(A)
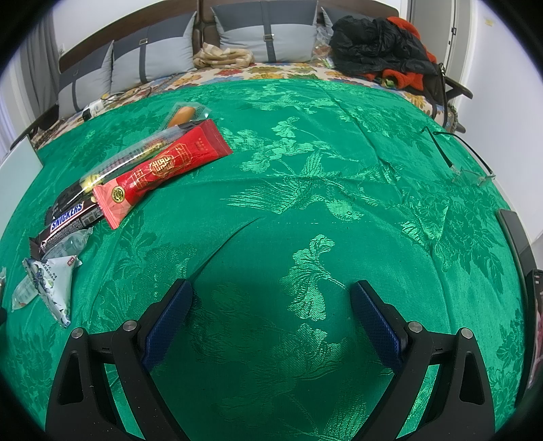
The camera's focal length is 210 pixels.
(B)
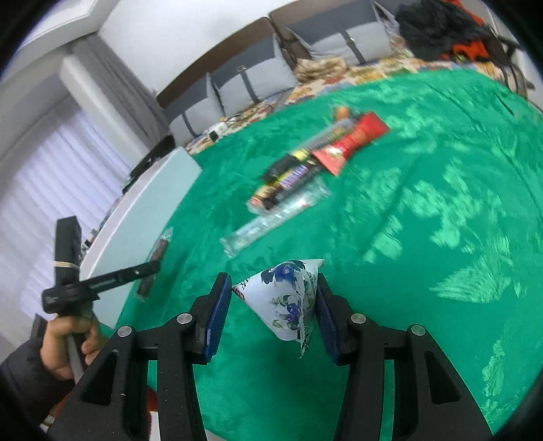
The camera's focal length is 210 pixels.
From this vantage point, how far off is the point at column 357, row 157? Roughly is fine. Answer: 272 mm
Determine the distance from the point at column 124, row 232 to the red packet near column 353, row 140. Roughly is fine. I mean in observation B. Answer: 452 mm
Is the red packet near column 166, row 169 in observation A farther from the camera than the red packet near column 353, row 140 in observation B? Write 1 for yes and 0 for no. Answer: 0
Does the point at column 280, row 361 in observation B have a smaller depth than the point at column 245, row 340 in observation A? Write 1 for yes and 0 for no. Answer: 0
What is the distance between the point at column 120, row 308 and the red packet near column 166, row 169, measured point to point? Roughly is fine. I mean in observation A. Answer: 119 mm
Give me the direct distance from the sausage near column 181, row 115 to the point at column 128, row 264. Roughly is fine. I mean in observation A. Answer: 212 mm
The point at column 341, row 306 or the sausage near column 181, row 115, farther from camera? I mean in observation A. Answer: the sausage near column 181, row 115
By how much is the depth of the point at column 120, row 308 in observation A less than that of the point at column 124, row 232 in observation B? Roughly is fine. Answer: 256 mm
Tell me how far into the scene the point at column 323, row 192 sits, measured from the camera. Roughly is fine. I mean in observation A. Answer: 168 mm
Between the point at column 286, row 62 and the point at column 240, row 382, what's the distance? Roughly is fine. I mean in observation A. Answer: 1314 mm
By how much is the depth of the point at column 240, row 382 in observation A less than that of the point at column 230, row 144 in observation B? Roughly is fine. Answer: 531 mm
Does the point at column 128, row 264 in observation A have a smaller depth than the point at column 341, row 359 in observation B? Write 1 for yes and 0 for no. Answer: 0
